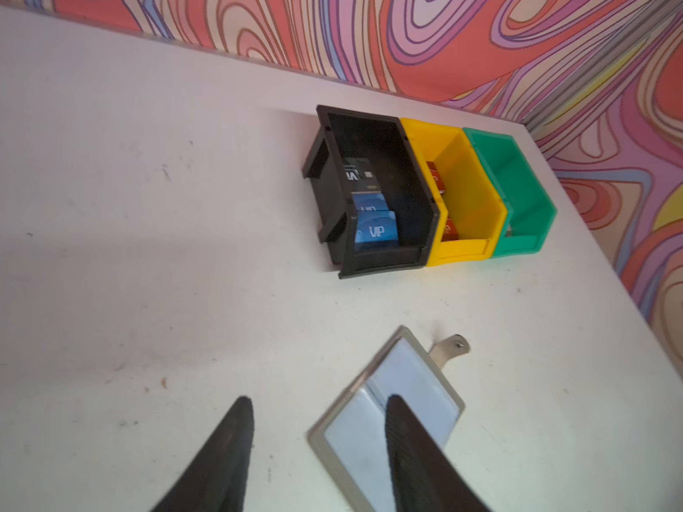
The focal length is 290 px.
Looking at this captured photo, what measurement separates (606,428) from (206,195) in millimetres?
594

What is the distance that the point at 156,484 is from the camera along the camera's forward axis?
7.86 inches

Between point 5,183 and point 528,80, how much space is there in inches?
35.55

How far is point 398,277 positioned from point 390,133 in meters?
0.177

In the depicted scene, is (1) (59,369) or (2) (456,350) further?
(2) (456,350)

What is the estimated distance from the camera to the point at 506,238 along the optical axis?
42.9 cm

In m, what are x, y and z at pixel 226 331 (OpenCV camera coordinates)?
(-0.108, 0.066, 0.260)

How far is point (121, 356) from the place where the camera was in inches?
8.60

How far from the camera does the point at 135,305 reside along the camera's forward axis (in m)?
0.236

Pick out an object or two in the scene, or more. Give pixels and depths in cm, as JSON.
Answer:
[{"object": "table", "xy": [84, 266], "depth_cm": 23.0}, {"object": "card holder", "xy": [354, 443], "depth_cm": 26.5}]

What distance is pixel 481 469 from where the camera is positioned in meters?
0.318

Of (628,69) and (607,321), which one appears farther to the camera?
(628,69)

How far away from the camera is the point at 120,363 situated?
21.7cm

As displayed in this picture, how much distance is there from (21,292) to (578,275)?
76.3cm

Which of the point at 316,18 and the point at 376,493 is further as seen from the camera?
the point at 316,18

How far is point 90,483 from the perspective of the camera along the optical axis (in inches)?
7.28

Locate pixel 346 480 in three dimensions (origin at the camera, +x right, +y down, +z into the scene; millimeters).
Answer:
(3, 181, 250)

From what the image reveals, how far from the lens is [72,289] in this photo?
22.0cm
